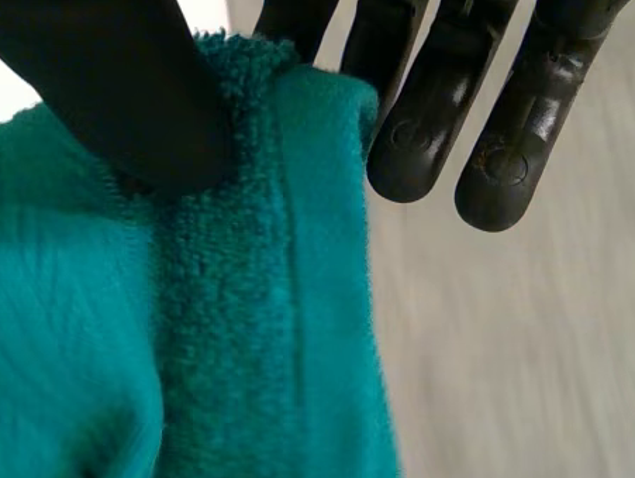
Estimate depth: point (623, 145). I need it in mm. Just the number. 533
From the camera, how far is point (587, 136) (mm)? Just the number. 543
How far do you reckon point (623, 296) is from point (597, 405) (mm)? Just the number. 104
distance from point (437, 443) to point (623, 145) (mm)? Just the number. 344
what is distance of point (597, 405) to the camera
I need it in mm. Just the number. 516
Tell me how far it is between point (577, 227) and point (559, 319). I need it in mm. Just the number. 91
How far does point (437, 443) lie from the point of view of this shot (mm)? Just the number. 555
